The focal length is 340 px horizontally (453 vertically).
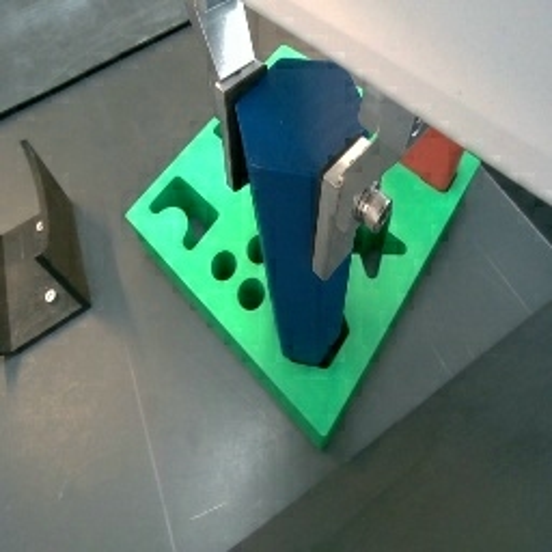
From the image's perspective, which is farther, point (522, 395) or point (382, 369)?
point (382, 369)

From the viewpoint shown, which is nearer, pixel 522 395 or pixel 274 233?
pixel 274 233

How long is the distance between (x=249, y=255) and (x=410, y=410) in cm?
16.4

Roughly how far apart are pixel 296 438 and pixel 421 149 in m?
0.207

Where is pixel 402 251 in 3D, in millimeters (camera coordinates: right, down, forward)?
(110, -15, 279)

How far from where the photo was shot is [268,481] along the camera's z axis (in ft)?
0.859

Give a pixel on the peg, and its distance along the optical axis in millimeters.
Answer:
(300, 238), 140 millimeters

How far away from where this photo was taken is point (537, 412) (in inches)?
8.35

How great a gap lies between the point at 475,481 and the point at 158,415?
237mm

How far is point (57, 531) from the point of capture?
0.264 meters

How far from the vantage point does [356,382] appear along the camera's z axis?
9.42 inches

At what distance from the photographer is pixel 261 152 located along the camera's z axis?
122mm

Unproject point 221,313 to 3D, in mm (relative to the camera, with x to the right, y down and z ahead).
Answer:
(-38, 22, 264)

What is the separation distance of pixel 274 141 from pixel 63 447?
28.5 centimetres

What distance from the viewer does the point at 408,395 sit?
0.903 ft

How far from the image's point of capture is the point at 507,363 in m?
0.257

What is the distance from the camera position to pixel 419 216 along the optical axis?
27.9cm

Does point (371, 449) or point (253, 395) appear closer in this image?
point (371, 449)
